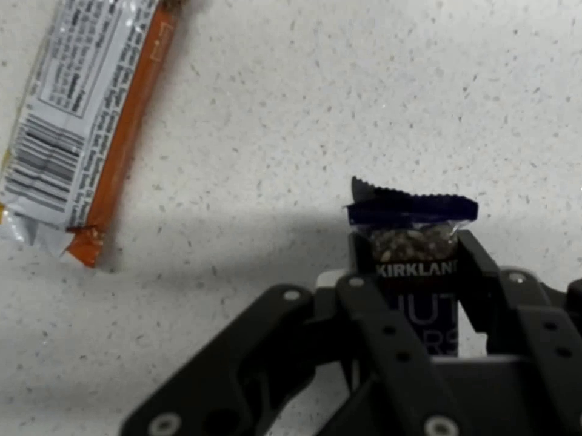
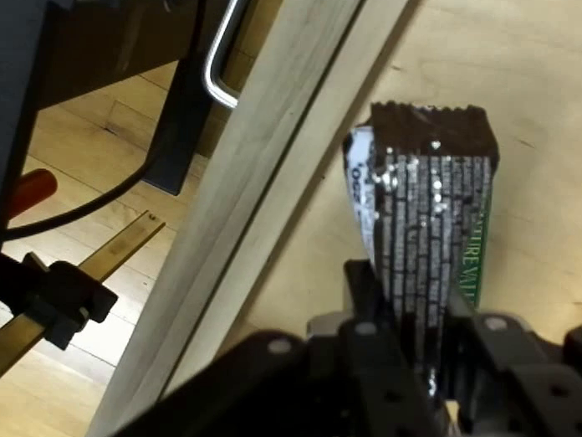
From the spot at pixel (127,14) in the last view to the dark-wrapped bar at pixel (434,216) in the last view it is 44 centimetres.
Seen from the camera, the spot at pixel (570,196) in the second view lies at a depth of 30 centimetres.
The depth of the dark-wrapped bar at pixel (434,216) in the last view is 13 centimetres.
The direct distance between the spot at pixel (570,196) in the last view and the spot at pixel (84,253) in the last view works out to 103 centimetres.
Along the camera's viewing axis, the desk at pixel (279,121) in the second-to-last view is 19 centimetres out.
